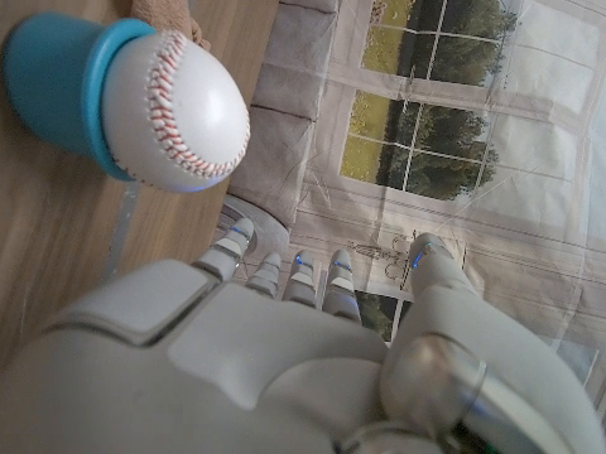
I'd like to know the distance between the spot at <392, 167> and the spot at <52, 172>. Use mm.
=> 479 mm
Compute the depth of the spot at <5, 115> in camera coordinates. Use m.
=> 0.136 m
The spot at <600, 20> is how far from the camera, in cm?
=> 49.3 cm
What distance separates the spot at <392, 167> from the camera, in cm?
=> 52.4 cm
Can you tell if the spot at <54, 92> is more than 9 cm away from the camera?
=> yes
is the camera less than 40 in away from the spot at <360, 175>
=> yes
